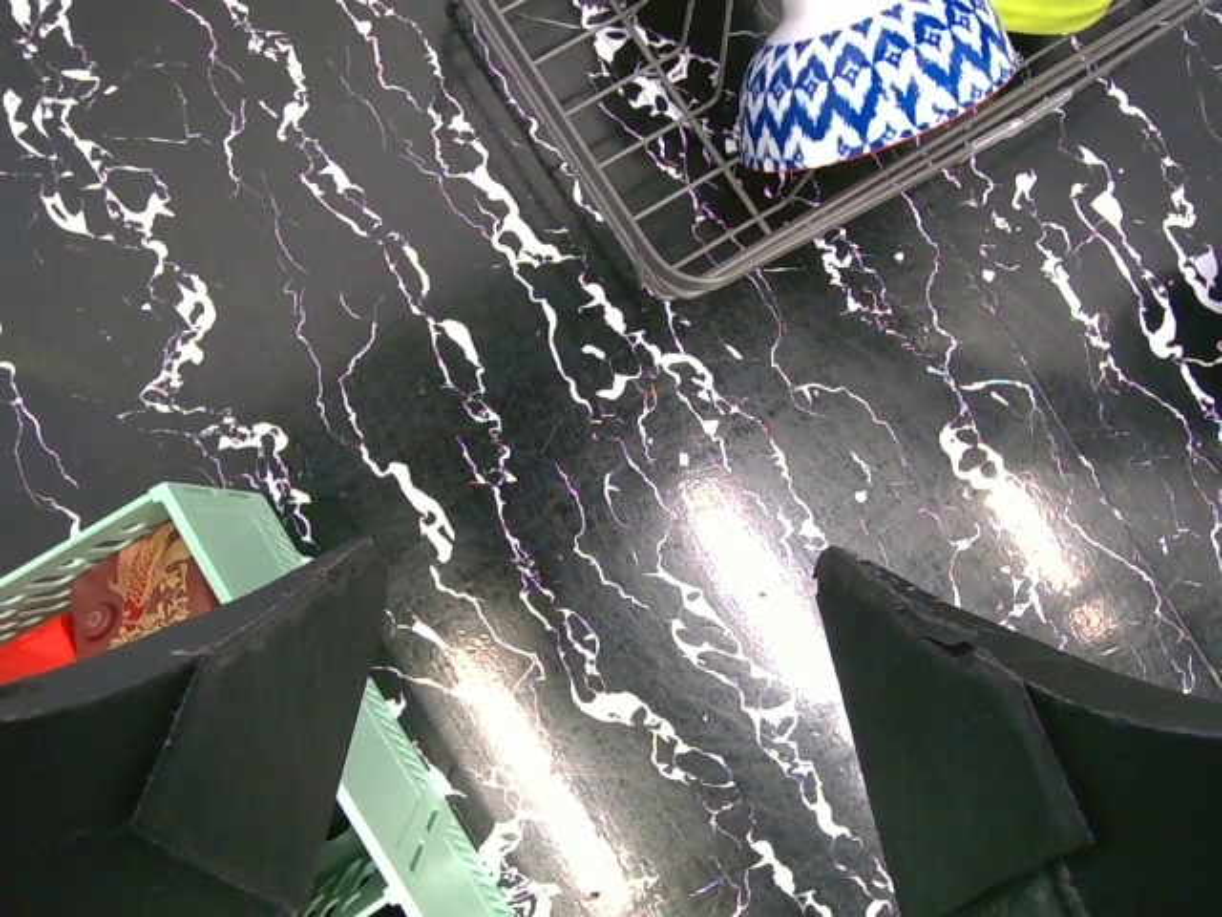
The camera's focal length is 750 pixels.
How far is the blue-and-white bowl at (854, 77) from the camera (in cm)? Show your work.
Physical size ≈ 10.1 cm
Edges: (743, 85), (1003, 85)
Apparent size = 1003 - 743 = 260 px
Distance = focal length * physical size / apparent size = 750 * 10.1 / 260 = 29.1 cm
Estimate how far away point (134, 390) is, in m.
0.345
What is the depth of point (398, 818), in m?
0.279
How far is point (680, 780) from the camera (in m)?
0.349
